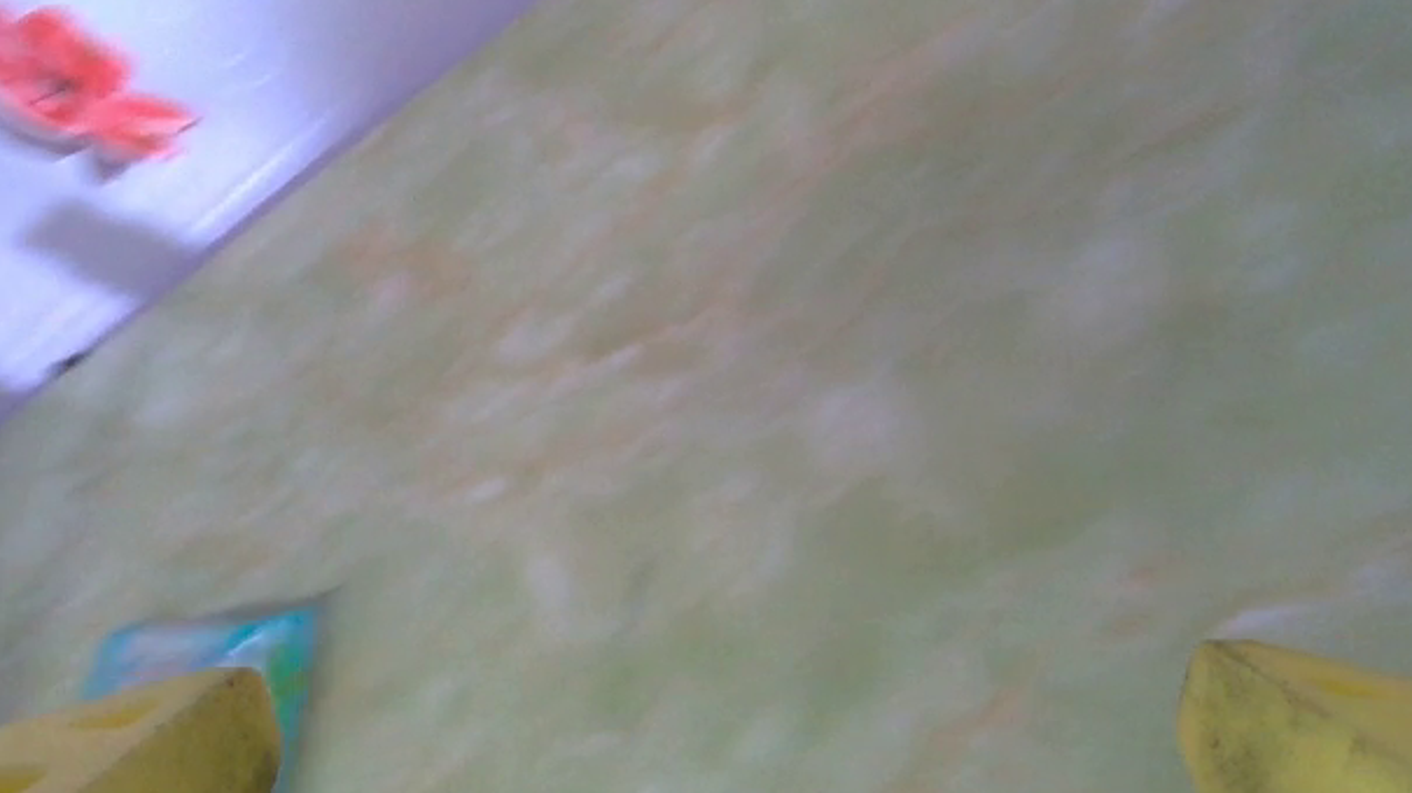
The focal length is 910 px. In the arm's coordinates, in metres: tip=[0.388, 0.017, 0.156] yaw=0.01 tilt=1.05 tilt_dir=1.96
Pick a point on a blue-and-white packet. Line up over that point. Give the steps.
Blue-and-white packet: pixel (199, 649)
Going straight down, the gripper lands at: (1084, 767)
Offset right in the image ~ -0.332 m
Offset up in the image ~ 0.058 m
Image right, in the arm's axes = (cos(yaw), sin(yaw)) = (cos(0.01), sin(0.01)) = (1.000, 0.010)
Image up, in the arm's axes = (-sin(yaw), cos(yaw)) = (-0.010, 1.000)
Move = offset right * image right + offset up * image up = -0.332 * (1.000, 0.010) + 0.058 * (-0.010, 1.000) = (-0.333, 0.055) m
Goal = tip + move = (0.388, 0.017) + (-0.333, 0.055) = (0.055, 0.072) m
Length of the move = sqrt((-0.333)**2 + 0.055**2) = 0.338 m
Already lined up (within 0.02 m)? 0.338 >= 0.02, so no
